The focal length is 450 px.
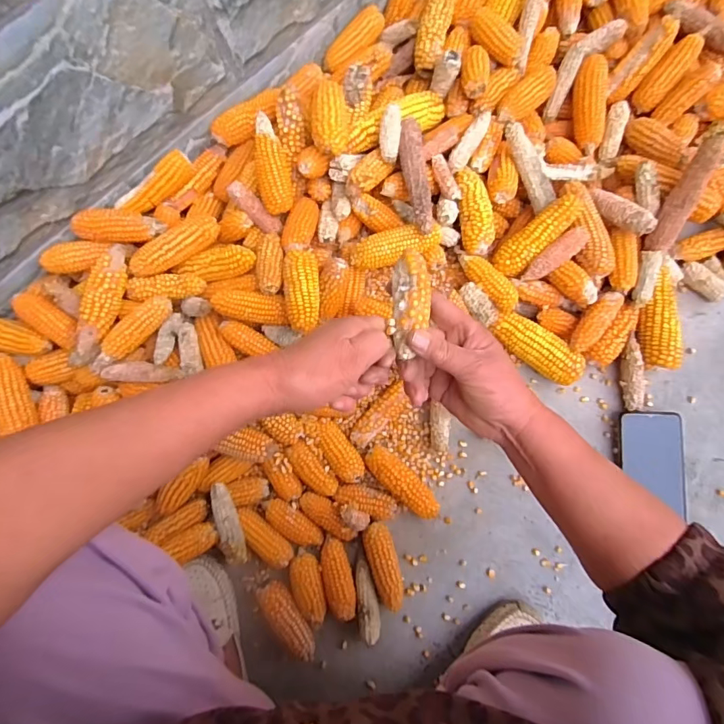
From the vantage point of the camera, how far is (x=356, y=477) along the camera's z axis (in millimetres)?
593

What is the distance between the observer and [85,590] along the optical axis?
0.293m

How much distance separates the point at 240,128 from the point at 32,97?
22.8 centimetres

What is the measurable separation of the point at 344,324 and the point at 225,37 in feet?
1.417

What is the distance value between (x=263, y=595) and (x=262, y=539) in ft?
0.221

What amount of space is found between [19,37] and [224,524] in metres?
0.535

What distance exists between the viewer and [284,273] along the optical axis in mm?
573

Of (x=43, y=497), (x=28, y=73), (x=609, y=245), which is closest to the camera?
(x=43, y=497)

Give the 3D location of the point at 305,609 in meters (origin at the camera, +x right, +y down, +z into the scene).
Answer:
(-0.070, 0.310, 0.567)

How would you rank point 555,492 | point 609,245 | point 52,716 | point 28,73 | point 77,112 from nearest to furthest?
point 52,716 < point 555,492 < point 28,73 < point 77,112 < point 609,245

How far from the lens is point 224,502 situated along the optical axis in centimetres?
57.2

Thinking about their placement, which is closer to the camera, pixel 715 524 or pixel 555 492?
pixel 555 492

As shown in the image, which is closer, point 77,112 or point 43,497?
point 43,497

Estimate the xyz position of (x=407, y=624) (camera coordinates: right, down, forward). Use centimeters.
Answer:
(5.9, 33.9, 58.5)

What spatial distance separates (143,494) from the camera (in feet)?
0.873

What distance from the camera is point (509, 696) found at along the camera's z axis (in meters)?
0.246

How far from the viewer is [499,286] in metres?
0.581

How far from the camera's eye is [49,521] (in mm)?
230

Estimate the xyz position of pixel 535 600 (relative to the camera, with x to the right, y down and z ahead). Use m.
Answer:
(0.222, 0.305, 0.579)

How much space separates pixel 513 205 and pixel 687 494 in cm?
44.2

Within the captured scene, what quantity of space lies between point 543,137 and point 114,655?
751mm

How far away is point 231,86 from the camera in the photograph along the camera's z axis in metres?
0.585

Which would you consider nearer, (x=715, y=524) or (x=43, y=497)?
(x=43, y=497)
